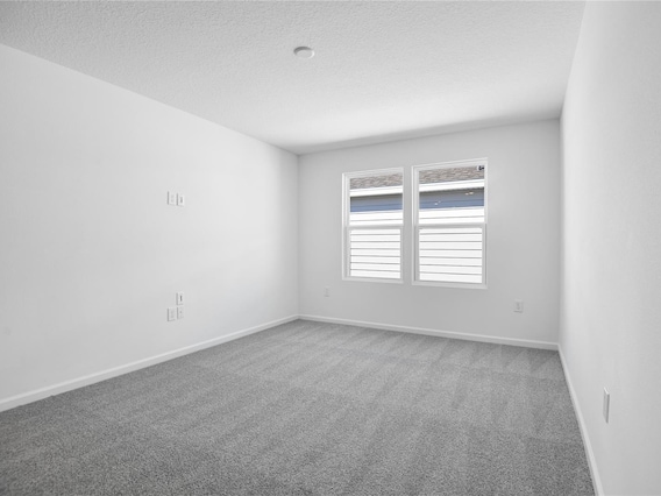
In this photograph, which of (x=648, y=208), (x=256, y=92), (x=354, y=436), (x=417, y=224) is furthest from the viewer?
(x=417, y=224)

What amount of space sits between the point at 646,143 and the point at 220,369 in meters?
3.19

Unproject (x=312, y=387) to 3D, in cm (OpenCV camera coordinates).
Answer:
(-14, 108, 279)

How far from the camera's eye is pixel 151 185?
3.35m

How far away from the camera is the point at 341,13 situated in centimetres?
205

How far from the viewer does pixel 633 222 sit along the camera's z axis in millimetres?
1141

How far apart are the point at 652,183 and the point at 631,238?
0.25m

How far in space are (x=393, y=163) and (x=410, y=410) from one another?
10.1ft

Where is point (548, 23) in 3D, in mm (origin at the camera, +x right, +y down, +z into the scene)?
(1301, -1334, 2104)

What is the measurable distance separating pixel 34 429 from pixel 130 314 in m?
1.10

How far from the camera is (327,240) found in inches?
198

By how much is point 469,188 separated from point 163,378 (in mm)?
3684

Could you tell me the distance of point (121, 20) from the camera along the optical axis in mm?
2163

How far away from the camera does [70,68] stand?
2746 millimetres

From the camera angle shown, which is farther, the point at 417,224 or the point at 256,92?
the point at 417,224

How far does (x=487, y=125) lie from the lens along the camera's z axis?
12.7 ft

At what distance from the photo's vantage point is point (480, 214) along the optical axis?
162 inches

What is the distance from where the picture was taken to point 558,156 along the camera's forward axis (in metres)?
3.64

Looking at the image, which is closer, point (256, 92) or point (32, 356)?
point (32, 356)

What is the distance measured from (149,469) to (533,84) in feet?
12.1

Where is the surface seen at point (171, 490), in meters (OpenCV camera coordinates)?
(-0.71, 1.08, 1.63)

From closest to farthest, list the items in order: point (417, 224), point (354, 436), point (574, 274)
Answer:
point (354, 436) < point (574, 274) < point (417, 224)
